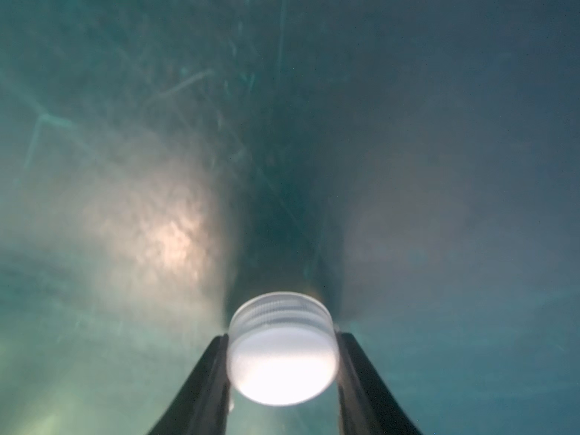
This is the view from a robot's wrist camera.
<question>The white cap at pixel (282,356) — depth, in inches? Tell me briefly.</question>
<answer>Along the camera's viewing axis, the white cap at pixel (282,356) is 3.0 inches out.</answer>
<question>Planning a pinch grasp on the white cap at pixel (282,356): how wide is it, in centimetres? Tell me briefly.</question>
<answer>The estimated width of the white cap at pixel (282,356) is 3.5 centimetres.</answer>
